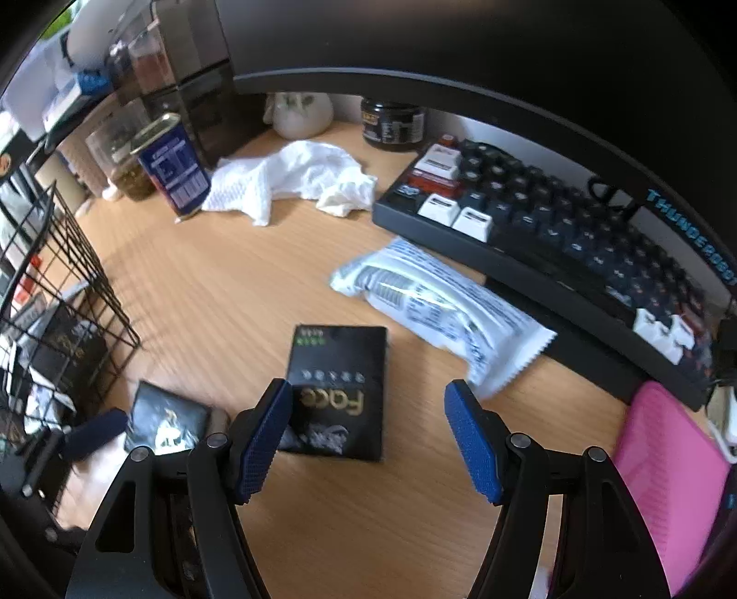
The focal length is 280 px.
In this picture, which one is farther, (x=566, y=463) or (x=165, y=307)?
(x=165, y=307)

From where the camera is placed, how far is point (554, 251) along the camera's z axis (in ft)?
0.470

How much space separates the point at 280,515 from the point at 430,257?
156 mm

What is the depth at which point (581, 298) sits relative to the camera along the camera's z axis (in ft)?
0.433

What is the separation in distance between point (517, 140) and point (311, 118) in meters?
0.211

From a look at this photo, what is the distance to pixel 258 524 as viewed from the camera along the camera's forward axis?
0.104 meters

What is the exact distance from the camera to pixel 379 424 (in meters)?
0.112

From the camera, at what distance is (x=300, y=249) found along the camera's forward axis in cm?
18.6

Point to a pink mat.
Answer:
(668, 484)

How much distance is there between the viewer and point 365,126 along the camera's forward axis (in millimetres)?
234

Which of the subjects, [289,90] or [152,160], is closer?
[289,90]

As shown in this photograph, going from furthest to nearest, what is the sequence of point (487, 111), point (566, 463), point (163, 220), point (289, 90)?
point (163, 220), point (289, 90), point (487, 111), point (566, 463)

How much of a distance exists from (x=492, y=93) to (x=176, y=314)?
0.722 feet

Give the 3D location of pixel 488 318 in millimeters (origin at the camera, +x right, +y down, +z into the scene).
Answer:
(54, 4, 119)

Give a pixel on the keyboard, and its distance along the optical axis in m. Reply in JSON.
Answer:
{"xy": [553, 231], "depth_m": 0.148}

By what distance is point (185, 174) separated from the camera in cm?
18.9

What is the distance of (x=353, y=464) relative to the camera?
12.0 cm

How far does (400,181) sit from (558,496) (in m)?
0.219

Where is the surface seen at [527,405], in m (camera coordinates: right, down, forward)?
(0.084, 0.051, 0.127)

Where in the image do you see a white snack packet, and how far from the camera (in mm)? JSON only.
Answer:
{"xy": [438, 300], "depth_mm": 123}
